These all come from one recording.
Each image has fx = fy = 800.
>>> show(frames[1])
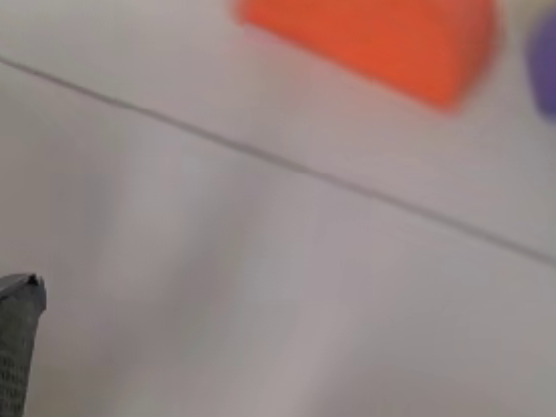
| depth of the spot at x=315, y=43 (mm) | 312 |
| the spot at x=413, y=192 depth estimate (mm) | 257 |
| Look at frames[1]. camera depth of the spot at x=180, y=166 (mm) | 248 |
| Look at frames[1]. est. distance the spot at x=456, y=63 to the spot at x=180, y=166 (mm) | 112 |
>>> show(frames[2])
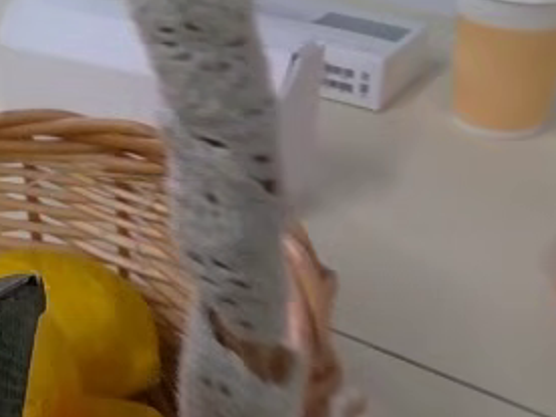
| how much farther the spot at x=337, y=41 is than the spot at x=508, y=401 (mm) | 260 |
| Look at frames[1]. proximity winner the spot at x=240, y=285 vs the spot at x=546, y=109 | spot at x=240, y=285 |
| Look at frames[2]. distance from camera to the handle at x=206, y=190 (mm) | 87 |
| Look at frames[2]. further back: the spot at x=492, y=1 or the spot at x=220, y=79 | spot at x=492, y=1 |
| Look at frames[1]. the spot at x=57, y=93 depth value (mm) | 268 |
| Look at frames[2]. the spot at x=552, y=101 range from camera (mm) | 495 |
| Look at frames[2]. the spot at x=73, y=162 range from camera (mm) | 258 |
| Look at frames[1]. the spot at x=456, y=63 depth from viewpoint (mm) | 294 |
